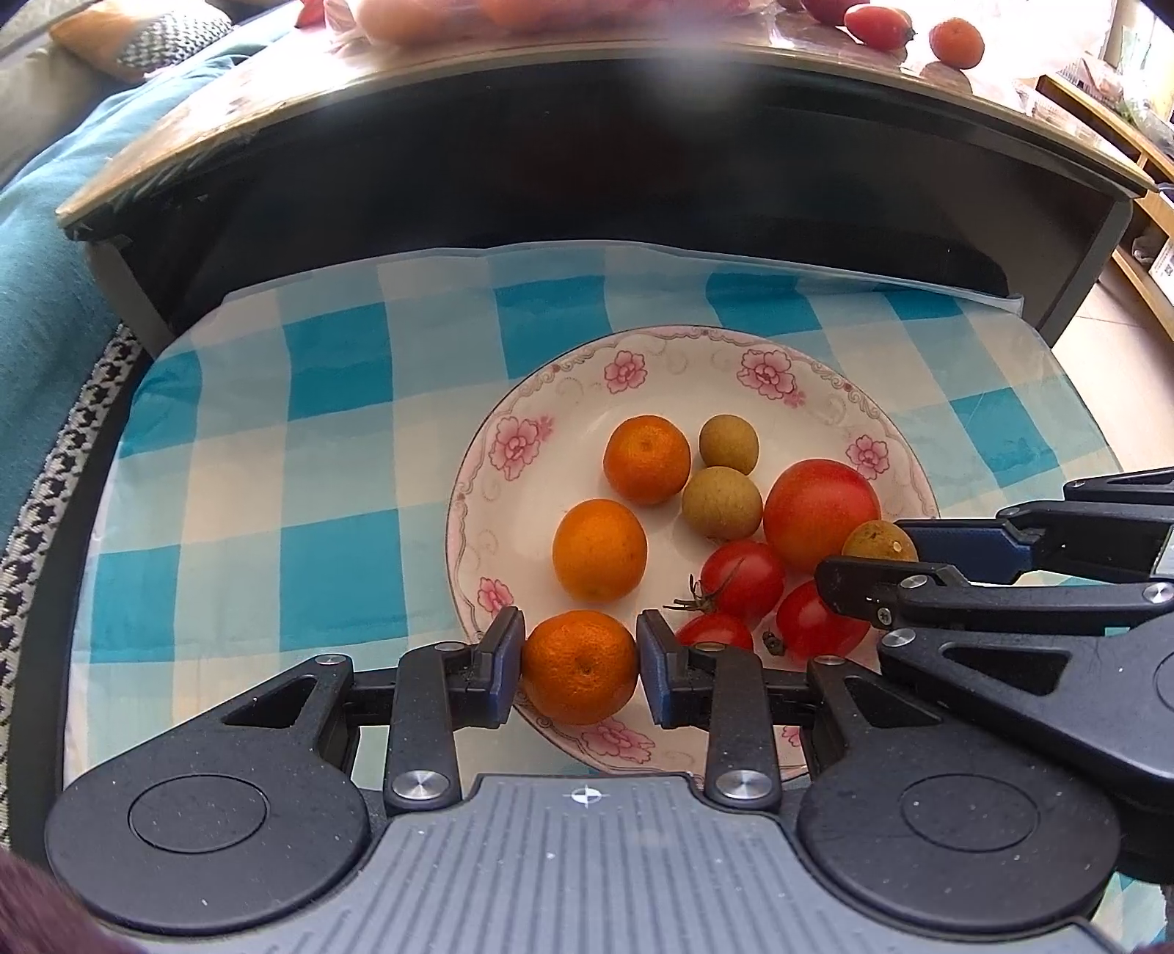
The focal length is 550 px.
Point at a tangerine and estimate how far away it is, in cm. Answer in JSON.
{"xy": [579, 666], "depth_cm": 13.6}
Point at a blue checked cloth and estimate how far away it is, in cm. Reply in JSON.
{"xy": [330, 456], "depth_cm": 23.6}
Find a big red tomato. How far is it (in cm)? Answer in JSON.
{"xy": [821, 514], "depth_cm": 17.5}
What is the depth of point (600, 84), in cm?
16.7
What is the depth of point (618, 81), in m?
0.165
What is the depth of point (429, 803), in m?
0.059
